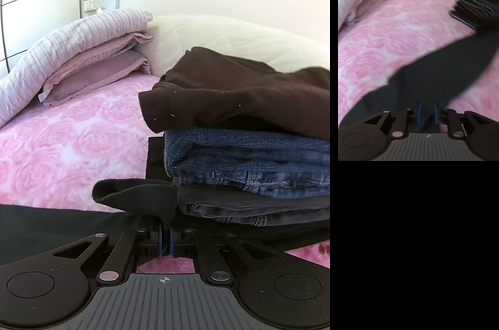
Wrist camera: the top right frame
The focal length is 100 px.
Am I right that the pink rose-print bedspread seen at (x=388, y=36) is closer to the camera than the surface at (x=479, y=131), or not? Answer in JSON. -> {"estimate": false}
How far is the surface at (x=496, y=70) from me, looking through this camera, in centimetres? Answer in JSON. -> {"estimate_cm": 20.9}
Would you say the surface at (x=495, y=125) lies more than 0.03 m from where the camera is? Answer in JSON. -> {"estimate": true}
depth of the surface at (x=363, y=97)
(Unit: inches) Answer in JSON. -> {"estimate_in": 8.8}
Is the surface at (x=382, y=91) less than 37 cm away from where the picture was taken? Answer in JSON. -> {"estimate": true}
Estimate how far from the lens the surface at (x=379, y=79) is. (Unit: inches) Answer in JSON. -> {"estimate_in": 9.7}
